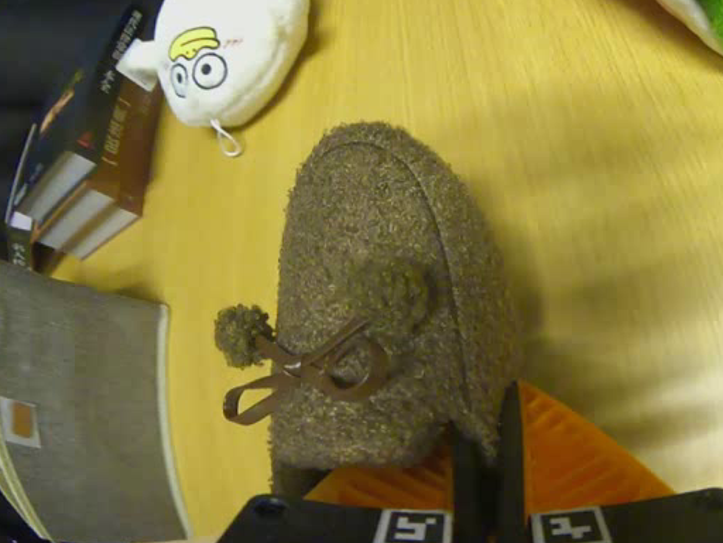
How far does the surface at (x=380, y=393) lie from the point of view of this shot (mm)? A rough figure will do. 114 mm
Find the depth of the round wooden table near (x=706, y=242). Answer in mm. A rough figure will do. 173 mm
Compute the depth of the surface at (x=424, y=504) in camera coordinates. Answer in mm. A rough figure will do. 87 mm
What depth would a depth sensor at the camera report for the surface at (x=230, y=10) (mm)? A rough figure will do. 320 mm
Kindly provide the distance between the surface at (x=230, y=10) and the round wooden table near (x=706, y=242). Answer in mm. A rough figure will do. 391 mm
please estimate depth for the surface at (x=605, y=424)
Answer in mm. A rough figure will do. 185 mm
